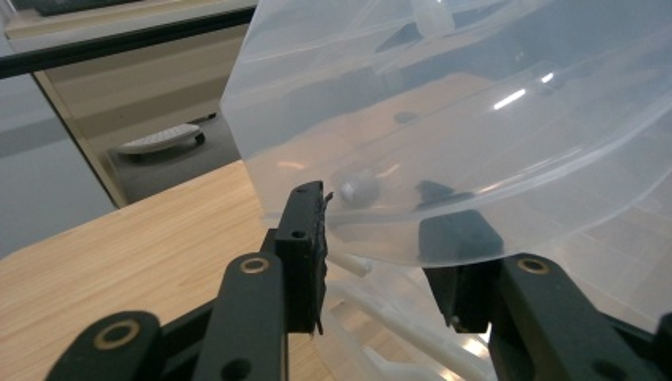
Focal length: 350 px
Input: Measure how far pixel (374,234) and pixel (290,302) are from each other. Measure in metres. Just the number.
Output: 0.030
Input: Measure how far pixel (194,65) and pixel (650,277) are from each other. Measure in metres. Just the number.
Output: 1.419
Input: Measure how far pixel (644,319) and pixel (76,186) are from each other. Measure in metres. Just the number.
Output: 1.523
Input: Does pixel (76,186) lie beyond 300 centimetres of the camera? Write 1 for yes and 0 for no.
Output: 0
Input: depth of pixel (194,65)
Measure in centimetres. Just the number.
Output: 131.3
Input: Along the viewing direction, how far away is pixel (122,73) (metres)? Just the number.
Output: 1.194
